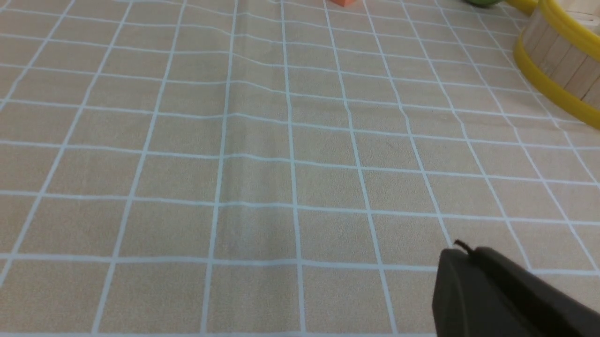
Along the camera's viewing axis, pixel x=367, y=216 is 26.5 centimeters out.
A string stretched from pixel x=387, y=321 to pixel x=480, y=286 would measure 13.4 centimeters.
From the lens, pixel x=120, y=163 is about 26.2 centimeters away.
The distance from the camera to pixel x=387, y=321 is 21.9 centimeters.
